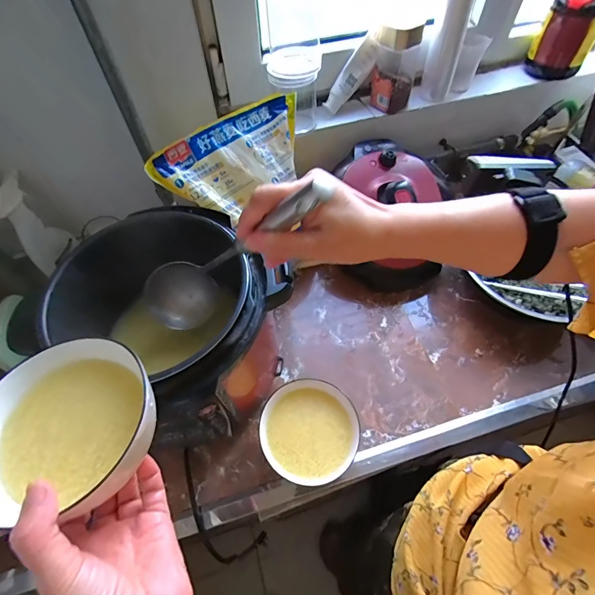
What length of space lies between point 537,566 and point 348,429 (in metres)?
0.279

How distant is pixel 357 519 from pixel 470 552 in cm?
106.3

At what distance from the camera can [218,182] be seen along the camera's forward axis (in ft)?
1.782

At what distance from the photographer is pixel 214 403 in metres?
0.389

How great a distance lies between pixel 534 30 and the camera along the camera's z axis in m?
0.741

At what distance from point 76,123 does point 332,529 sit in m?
1.325

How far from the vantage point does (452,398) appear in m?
0.571

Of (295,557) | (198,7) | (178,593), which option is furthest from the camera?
(295,557)

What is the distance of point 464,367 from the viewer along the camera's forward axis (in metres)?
0.598

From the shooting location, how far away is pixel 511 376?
0.587 m

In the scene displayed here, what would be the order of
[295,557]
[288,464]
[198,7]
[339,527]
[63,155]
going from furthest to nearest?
[339,527] > [295,557] > [63,155] > [198,7] > [288,464]

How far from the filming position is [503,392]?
576 mm

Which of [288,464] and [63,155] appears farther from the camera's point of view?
[63,155]

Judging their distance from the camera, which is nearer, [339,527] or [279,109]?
[279,109]

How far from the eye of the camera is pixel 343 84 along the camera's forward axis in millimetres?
667

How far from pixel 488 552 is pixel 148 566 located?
0.821 feet

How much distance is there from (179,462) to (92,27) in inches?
22.79

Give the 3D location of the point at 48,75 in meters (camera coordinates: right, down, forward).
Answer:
(-0.444, -0.396, 0.629)

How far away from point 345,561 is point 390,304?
944mm

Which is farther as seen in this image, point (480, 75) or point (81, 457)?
point (480, 75)

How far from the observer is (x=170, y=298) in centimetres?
47.2

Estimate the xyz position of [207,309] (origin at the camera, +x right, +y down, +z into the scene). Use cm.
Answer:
(-12.4, 1.7, 48.4)

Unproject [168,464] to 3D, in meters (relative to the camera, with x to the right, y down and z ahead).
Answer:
(-0.193, 0.250, 0.529)
